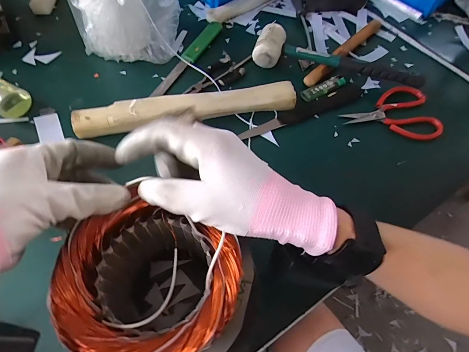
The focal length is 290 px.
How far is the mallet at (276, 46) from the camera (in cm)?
51.8
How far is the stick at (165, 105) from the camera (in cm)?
45.2
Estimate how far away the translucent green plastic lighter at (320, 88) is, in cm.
51.0
